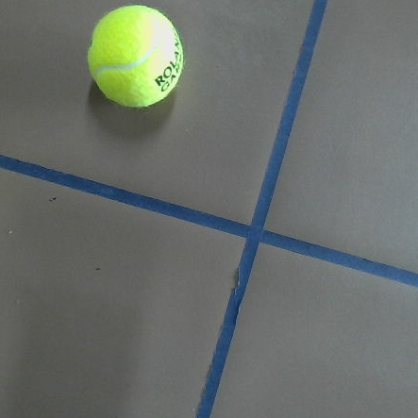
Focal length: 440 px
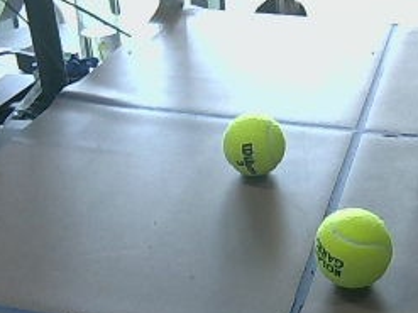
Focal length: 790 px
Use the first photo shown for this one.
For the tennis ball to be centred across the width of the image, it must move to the right.
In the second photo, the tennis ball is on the right.
